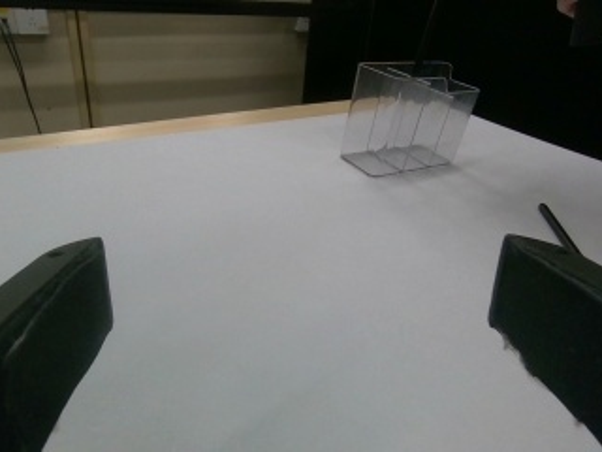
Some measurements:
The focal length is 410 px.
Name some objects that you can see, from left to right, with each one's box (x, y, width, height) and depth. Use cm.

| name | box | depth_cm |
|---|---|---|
| clear acrylic pen holder | [341, 62, 139, 115] | 38.9 |
| black pen | [538, 203, 43, 51] | 35.9 |

